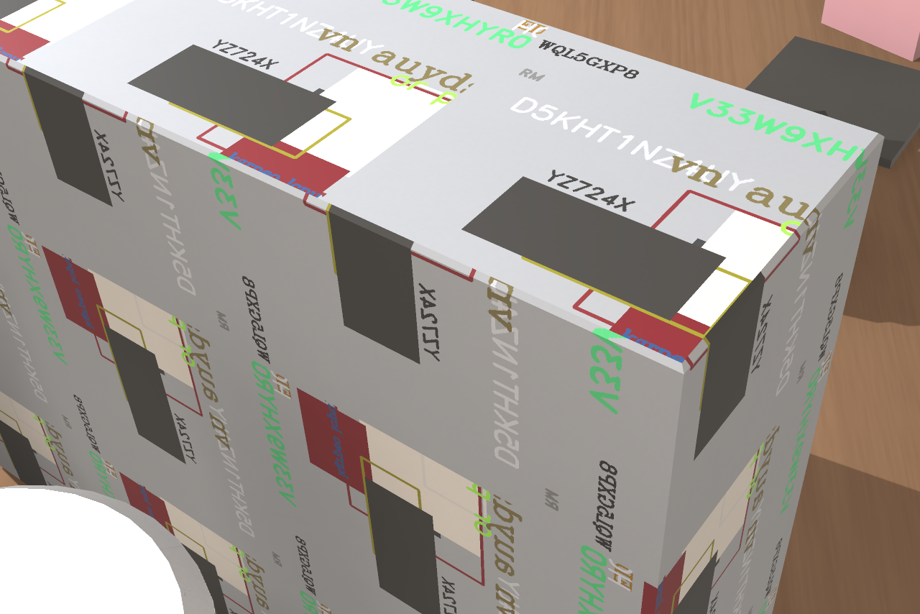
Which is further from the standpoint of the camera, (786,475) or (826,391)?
(826,391)

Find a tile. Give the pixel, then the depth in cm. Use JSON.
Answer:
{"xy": [847, 90], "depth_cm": 47.1}

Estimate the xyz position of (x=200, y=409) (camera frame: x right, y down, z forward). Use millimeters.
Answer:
(-51, 20, 240)

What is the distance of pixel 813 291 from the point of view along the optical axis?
18.4 centimetres

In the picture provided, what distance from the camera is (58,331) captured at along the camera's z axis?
26.3 cm

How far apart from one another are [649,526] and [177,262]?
9.5cm

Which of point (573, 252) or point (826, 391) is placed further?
point (826, 391)

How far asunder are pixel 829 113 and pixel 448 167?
1.042 feet

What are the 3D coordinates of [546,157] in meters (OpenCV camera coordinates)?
(0.013, -0.022, 0.181)

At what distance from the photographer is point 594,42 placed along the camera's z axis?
20.5 cm

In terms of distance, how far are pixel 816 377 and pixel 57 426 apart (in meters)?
0.184

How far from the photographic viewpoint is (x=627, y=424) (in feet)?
0.524

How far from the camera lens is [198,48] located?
0.209 meters

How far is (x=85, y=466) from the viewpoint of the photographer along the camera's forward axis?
30.1cm

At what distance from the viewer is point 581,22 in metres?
0.525

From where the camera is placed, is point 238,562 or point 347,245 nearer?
point 347,245

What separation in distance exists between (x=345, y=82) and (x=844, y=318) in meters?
0.232

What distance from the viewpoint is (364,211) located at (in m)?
0.173
